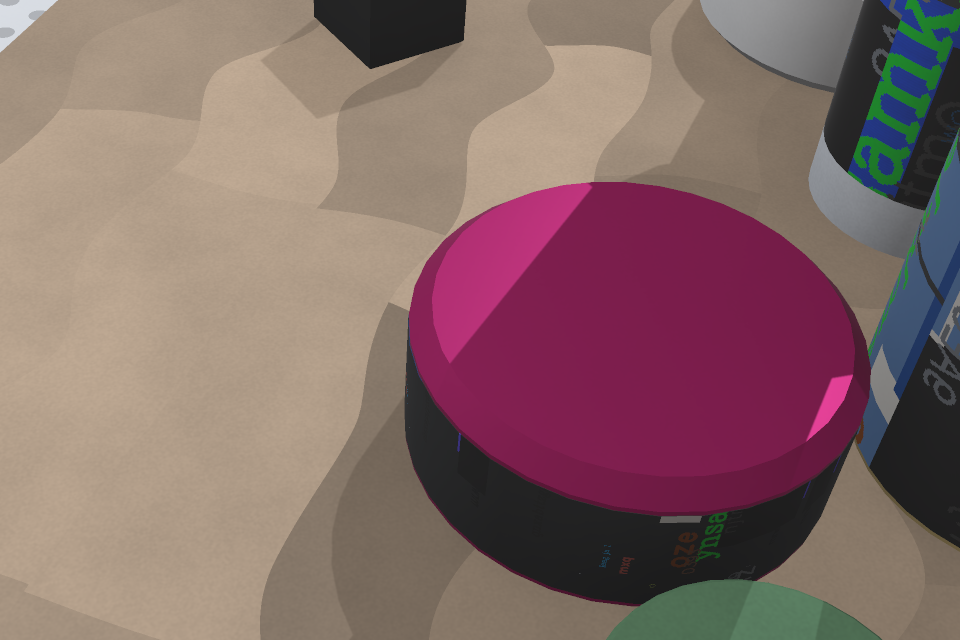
(1) Depth estimate for the can at (629, 389), please.
Solution: about 8.2 inches
(2) How much farther from the camera is the point at (923, 10) than the point at (589, 465)?
Solution: about 2.5 inches
(3) How far off is the point at (155, 613) from whoever took this picture?
Solution: about 8.3 inches
